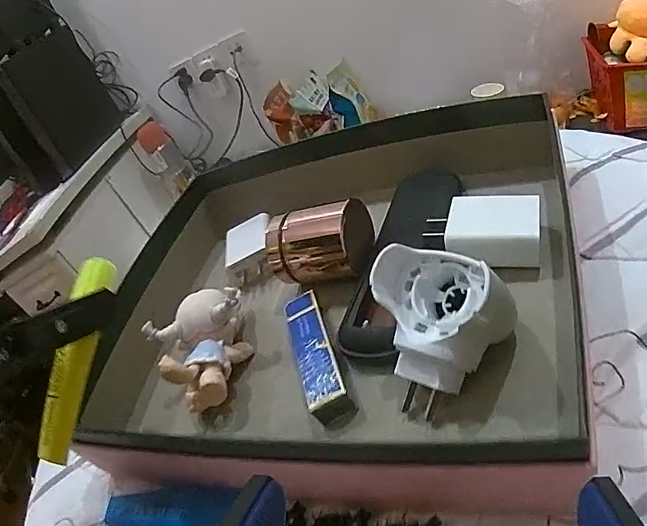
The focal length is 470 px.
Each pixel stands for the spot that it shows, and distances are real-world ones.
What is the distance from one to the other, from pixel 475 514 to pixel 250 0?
1181 millimetres

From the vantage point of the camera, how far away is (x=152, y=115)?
4.232 ft

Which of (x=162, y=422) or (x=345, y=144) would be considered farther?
(x=345, y=144)

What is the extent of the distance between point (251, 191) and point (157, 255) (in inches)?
3.54

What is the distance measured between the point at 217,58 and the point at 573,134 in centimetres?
105.3

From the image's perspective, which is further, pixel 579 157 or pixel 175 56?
pixel 175 56

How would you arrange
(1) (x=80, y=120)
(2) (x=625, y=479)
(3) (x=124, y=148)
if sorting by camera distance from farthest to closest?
(3) (x=124, y=148) → (1) (x=80, y=120) → (2) (x=625, y=479)

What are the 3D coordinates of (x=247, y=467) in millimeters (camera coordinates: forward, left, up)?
(172, 33, -77)

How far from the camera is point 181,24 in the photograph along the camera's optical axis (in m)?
1.105

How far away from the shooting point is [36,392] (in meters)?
1.491

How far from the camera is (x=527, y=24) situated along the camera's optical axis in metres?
0.830

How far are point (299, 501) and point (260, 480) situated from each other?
0.095m

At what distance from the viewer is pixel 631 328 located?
0.180 m

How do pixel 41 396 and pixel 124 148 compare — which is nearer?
pixel 124 148

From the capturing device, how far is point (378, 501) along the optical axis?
0.536 ft

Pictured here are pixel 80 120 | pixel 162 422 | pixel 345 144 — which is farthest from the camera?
pixel 80 120

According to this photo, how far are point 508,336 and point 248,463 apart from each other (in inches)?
5.08

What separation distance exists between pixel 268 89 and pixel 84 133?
491 millimetres

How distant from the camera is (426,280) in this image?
201mm

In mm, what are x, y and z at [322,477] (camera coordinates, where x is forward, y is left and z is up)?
(159, 2, -76)

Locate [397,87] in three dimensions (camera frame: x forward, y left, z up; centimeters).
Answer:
(110.7, -16.1, 43.7)

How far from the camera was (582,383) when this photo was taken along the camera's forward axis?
0.393 feet

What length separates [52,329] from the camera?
0.592 feet
